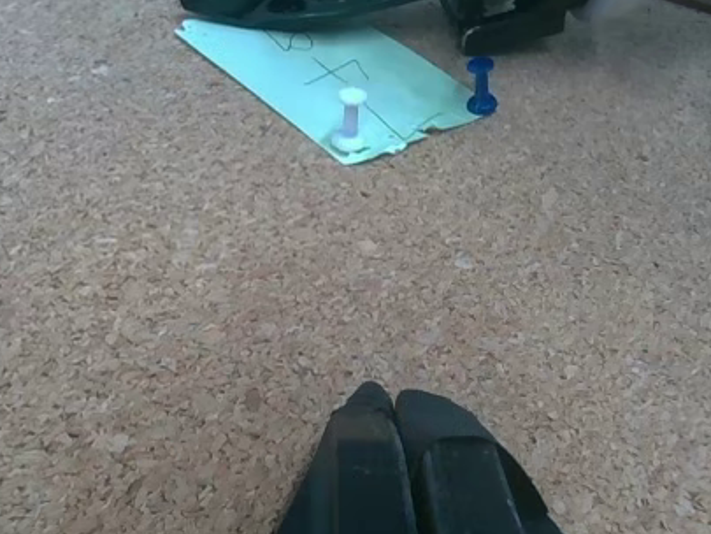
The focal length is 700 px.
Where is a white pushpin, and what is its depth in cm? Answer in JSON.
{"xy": [348, 141], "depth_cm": 15.7}
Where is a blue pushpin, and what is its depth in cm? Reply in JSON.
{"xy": [481, 104], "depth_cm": 17.2}
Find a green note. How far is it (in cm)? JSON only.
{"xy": [297, 71], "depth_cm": 17.6}
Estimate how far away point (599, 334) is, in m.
0.127
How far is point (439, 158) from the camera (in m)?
0.158
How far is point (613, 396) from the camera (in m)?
0.118
